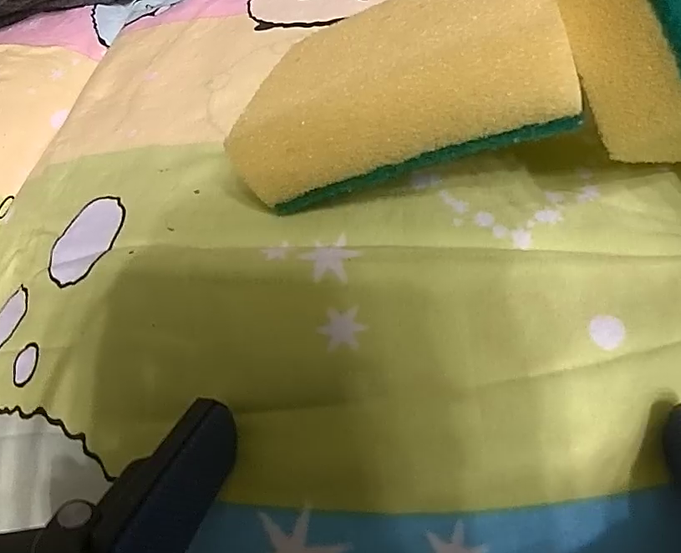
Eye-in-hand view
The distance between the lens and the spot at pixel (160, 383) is twelve centimetres.
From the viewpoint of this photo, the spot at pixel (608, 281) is twelve centimetres away.
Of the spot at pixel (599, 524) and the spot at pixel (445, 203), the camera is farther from the spot at pixel (445, 203).
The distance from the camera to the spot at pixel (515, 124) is eleven centimetres.
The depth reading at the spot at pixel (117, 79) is twenty-three centimetres.
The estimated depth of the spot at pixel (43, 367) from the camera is thirteen centimetres.
